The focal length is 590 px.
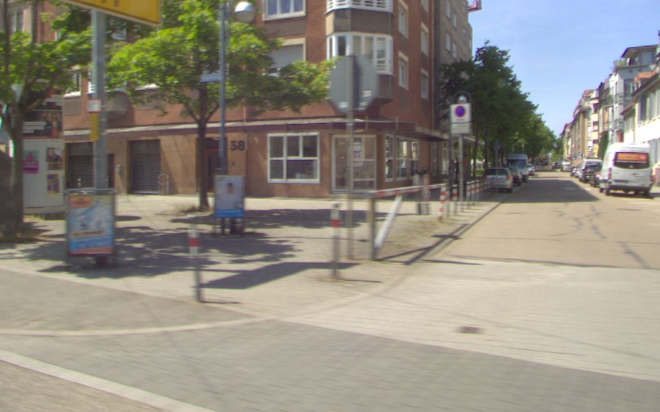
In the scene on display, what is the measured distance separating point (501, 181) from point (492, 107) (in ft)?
13.6

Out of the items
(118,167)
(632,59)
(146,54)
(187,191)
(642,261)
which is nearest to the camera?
(642,261)

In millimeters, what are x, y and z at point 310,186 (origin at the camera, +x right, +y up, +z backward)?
(-942, 869, -27114)

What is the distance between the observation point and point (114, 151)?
3154 centimetres

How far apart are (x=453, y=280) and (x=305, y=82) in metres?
11.9

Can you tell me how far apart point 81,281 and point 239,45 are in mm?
8339

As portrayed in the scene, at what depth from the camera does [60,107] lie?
1548 centimetres

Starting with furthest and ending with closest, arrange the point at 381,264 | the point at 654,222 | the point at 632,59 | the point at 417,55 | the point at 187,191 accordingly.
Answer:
the point at 632,59 > the point at 417,55 > the point at 187,191 > the point at 654,222 > the point at 381,264

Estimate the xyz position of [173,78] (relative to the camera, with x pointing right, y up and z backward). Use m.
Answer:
(-3.85, 3.01, -14.05)

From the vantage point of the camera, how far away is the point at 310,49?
87.3 ft

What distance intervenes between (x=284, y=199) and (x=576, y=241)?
593 inches

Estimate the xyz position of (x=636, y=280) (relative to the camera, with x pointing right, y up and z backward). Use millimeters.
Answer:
(4050, -942, -8287)

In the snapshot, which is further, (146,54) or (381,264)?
(146,54)

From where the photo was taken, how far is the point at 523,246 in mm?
11620

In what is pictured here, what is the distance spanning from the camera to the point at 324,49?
26.4 meters

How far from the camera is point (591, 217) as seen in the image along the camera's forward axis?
17881 millimetres

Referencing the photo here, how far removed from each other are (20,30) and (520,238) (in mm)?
10657

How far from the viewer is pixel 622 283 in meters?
8.13

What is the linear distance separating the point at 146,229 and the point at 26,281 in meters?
5.42

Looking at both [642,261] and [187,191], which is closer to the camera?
[642,261]

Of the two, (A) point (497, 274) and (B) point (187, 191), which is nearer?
(A) point (497, 274)

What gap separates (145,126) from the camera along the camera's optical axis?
29.9 m

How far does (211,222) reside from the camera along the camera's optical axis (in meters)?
14.9
